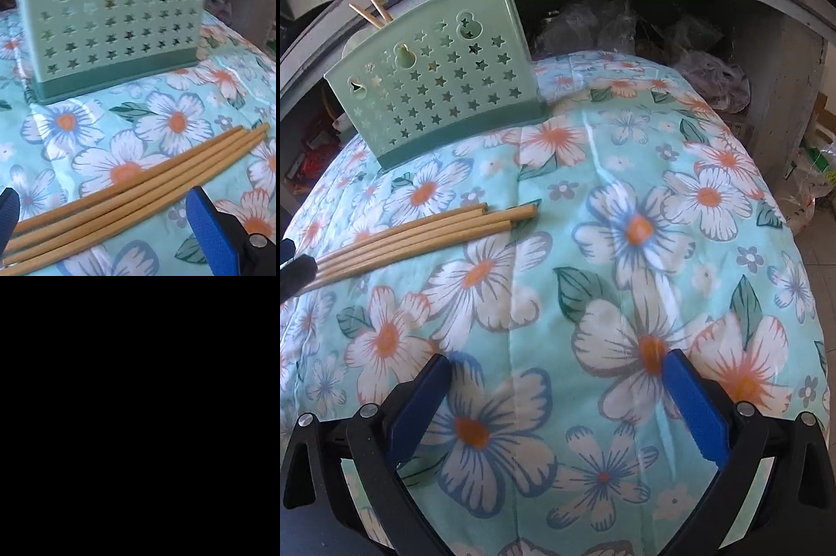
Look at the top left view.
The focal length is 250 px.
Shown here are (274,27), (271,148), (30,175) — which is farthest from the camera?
(274,27)

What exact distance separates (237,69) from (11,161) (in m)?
0.27

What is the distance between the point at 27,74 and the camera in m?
0.24

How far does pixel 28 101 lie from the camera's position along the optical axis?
0.21 m

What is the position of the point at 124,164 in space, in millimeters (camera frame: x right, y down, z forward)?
(-9, 18, 176)

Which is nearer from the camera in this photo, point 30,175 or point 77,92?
point 30,175

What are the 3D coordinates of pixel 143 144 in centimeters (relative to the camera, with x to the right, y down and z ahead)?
(0.4, 0.5, 18.8)

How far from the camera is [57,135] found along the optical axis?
0.19m

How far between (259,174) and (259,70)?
0.19 m

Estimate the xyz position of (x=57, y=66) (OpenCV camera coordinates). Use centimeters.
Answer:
(-6.9, -6.2, 20.4)

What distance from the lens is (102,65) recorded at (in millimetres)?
226

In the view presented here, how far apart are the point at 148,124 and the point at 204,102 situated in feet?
0.21

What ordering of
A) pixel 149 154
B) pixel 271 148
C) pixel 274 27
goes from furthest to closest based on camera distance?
pixel 274 27 → pixel 271 148 → pixel 149 154

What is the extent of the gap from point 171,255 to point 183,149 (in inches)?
3.26

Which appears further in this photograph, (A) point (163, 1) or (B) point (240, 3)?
(B) point (240, 3)

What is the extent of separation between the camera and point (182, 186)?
0.17 metres

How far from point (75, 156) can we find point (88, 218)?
0.05m

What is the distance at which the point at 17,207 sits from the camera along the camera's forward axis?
3.99 inches

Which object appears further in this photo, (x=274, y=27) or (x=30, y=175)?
(x=274, y=27)

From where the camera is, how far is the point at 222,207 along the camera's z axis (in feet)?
0.53

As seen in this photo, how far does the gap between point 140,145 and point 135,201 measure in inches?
1.80

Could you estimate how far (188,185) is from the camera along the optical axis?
6.60 inches

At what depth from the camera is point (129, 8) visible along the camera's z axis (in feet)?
0.65
